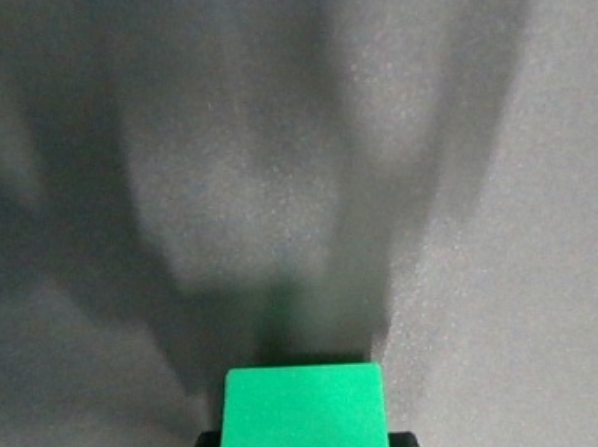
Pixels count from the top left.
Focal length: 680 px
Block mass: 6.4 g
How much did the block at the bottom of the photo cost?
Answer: Can't tell from the photo.
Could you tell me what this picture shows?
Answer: A green block sits at the bottom edge between two dark tips, against a grey, slightly speckled surface with soft shadows across it.
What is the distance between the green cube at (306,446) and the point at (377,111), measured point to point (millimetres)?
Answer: From the green cube at (306,446) to the point at (377,111) it is 68 millimeters.
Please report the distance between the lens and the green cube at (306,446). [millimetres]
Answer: Relative to the camera, the green cube at (306,446) sits at a depth of 136 millimeters.
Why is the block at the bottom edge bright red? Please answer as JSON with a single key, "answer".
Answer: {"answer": "The block isn't red; it is green."}
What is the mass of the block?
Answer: 6.4 g
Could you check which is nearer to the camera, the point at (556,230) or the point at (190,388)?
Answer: Checking the point at (556,230) against the point at (190,388), the one with less depth is the point at (556,230).
